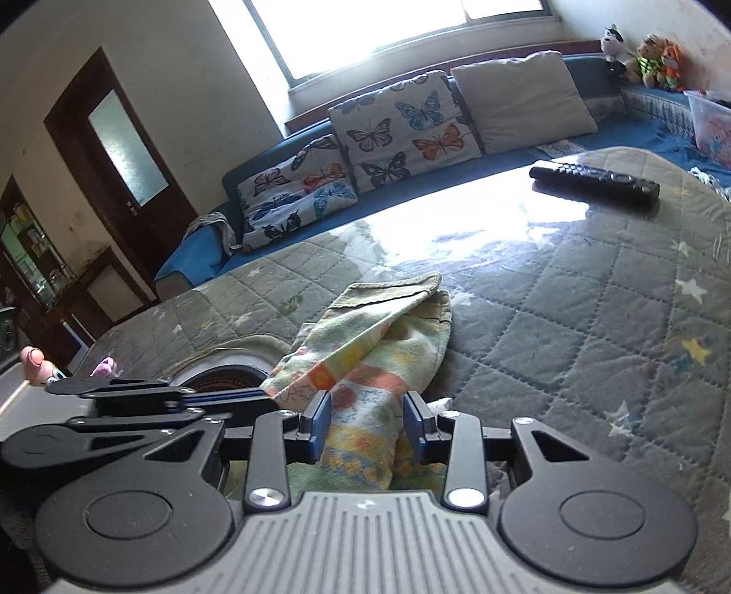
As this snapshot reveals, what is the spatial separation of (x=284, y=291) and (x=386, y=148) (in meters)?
1.273

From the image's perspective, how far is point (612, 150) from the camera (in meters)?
0.333

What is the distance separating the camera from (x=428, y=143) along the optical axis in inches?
53.50

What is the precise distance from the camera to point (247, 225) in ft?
5.148

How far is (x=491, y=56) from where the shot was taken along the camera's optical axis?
1.506m

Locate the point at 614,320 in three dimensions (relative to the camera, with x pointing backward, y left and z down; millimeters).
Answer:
(-180, -163, 2)

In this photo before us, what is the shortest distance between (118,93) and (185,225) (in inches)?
44.90

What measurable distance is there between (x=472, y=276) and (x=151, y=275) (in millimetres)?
2802

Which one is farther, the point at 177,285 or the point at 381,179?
the point at 381,179

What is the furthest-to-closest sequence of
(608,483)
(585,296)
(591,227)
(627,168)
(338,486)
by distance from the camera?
(627,168) → (591,227) → (585,296) → (338,486) → (608,483)

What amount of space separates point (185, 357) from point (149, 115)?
203.0 centimetres

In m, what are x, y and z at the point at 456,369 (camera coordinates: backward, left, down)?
(-0.212, -0.058, 0.034)

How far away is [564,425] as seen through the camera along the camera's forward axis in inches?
5.98

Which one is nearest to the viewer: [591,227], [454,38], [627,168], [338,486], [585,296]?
[338,486]

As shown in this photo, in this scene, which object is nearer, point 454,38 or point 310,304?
point 310,304

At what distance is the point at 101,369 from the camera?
443 mm

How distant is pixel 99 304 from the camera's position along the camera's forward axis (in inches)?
96.30

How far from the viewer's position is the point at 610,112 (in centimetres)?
113.5

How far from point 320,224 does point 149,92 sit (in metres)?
1.470

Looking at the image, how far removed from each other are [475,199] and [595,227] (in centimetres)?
15.3

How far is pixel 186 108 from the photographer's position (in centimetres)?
150.0

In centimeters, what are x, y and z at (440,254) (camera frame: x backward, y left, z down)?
(-31.5, -7.0, -5.9)
